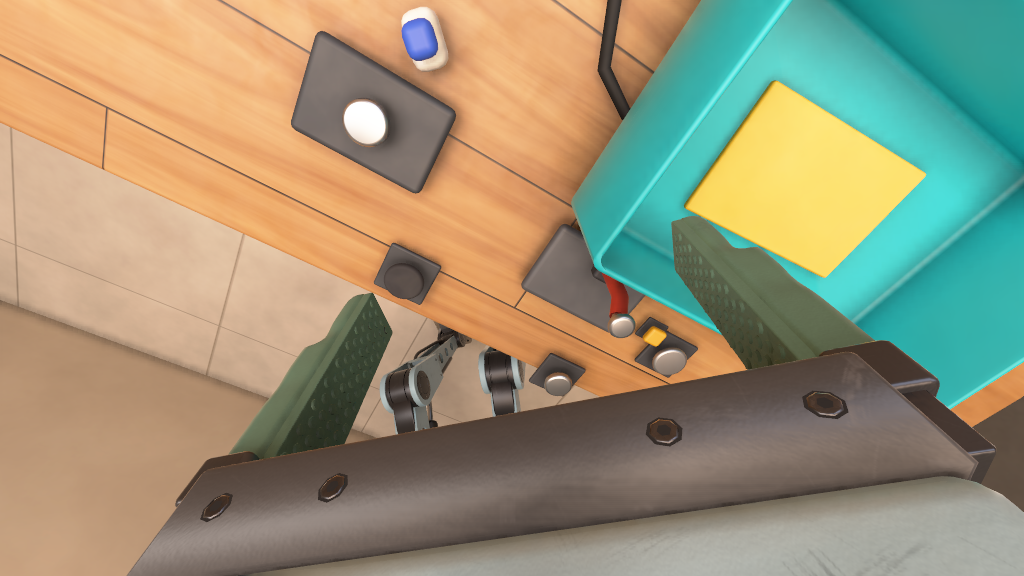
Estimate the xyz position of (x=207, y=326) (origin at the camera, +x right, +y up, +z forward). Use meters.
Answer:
(-1.045, -0.132, 1.399)

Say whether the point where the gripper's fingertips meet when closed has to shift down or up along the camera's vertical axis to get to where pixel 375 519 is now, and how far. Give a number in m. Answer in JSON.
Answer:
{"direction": "down", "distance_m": 0.035}

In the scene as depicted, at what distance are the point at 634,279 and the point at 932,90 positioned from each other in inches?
12.06

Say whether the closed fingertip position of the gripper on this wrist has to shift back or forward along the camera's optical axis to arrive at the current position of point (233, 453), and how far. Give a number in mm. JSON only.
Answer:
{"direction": "back", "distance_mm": 57}

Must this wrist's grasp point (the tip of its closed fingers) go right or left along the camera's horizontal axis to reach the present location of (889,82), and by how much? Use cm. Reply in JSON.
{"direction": "right", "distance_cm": 30.8}

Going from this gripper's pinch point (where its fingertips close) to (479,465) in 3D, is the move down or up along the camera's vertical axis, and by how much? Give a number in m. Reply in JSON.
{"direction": "down", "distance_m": 0.029}

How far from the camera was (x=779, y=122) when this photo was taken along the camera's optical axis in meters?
0.34

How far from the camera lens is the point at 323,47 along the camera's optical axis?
13.37 inches

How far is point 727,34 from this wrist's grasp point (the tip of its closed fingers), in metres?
0.22

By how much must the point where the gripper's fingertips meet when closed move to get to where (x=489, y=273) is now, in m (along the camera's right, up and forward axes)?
(-0.029, 0.014, 0.317)

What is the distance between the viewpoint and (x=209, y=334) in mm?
1416

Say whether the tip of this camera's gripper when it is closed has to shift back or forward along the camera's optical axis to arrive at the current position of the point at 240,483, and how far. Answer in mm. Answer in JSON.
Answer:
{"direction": "back", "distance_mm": 84}

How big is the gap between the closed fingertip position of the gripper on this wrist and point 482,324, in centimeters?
35.9

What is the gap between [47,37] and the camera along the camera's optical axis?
35.5 centimetres

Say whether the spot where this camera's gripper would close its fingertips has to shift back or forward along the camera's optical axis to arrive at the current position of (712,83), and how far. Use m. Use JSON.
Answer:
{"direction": "forward", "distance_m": 0.085}

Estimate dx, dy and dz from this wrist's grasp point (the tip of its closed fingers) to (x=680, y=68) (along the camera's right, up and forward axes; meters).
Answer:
(0.116, 0.153, 0.137)

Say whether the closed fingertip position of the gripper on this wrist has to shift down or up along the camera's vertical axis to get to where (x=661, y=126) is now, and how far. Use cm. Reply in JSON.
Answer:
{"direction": "up", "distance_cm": 10.7}

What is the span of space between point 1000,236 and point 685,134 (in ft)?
1.23

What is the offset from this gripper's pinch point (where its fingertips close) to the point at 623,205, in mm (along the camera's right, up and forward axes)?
(72, 53, 123)

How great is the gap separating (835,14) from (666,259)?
0.738 feet
